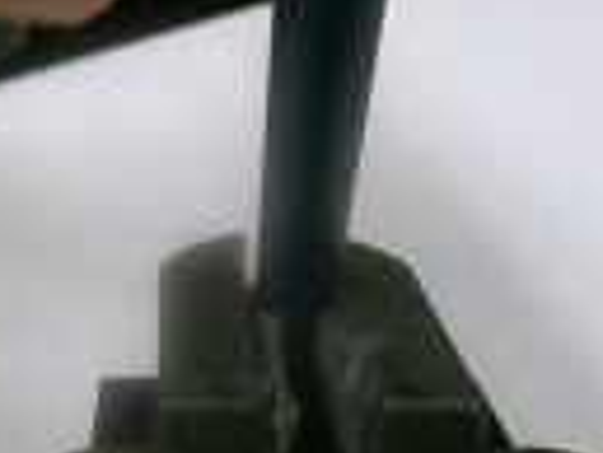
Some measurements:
In camera coordinates, the spot at [231, 319] has a depth of 92 mm.
The spot at [567, 212] lies at roughly 393 mm from the camera.
As for the spot at [371, 277] and the spot at [217, 221], the farther away is the spot at [217, 221].
Seen from the camera, the spot at [179, 305] lies at a depth of 94 mm.
Between the spot at [306, 142] and the spot at [362, 193], the distance is 328 mm.
From the viewpoint of this photo, the spot at [306, 142] is 85 mm away.
Seen from the camera, the spot at [362, 193] lies at a depth of 413 mm.
